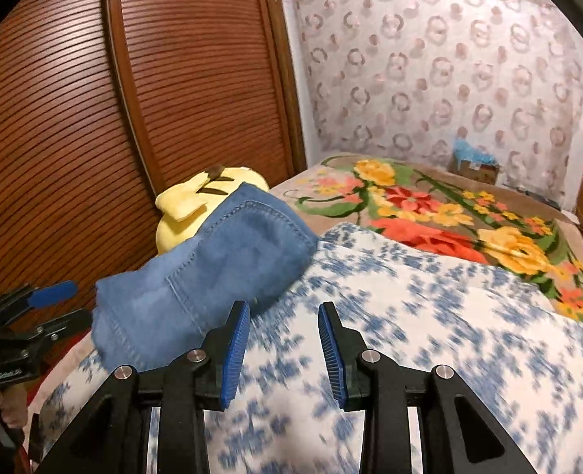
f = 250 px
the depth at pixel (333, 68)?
1612 mm
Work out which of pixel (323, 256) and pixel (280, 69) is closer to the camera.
pixel (323, 256)
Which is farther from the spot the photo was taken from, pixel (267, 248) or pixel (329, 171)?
pixel (329, 171)
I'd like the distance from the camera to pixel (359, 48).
1417 mm
